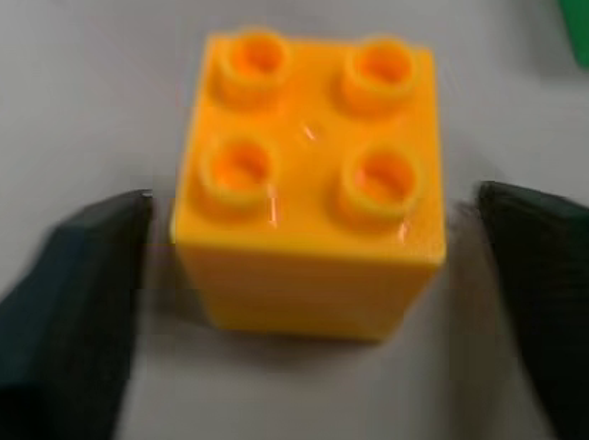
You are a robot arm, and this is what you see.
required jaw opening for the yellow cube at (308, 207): 3 centimetres.
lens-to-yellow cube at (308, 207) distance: 7 centimetres.
